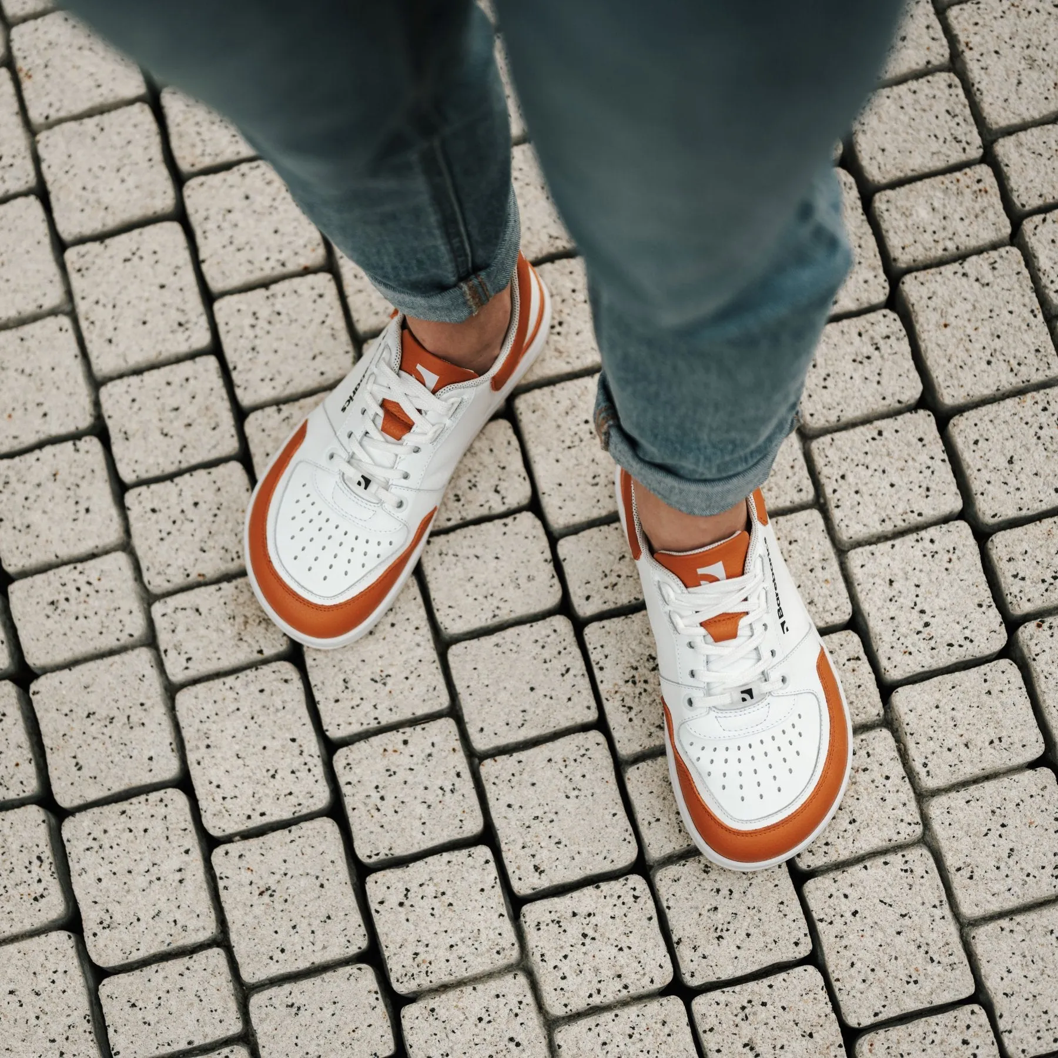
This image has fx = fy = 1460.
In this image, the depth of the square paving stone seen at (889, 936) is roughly 35.0 in.
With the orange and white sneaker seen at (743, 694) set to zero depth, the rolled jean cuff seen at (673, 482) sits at -5.9 in.
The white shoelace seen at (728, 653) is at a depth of 34.4 in.
